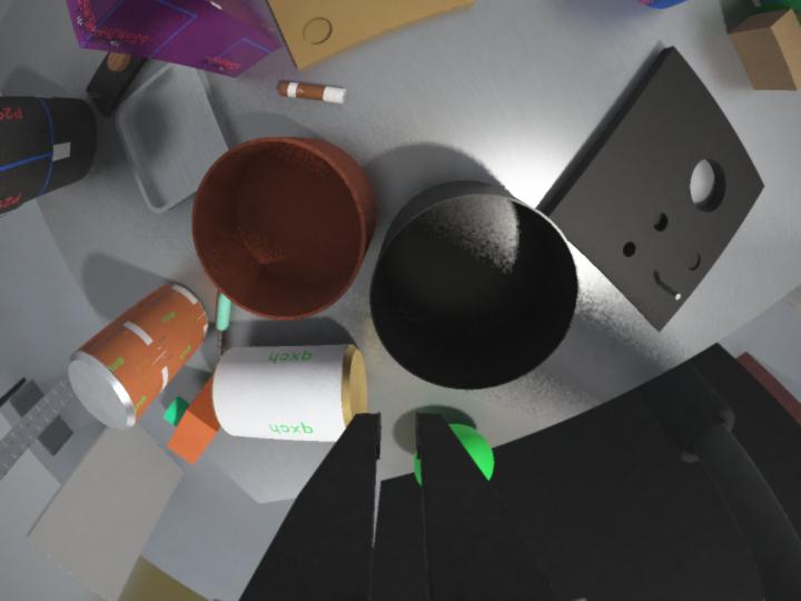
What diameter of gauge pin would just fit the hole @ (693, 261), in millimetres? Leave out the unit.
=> 16
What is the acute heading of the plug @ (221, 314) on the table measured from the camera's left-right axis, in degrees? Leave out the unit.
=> 71
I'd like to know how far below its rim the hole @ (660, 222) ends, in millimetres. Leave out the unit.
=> 9
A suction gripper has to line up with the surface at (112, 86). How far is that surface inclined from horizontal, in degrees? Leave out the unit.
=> 0
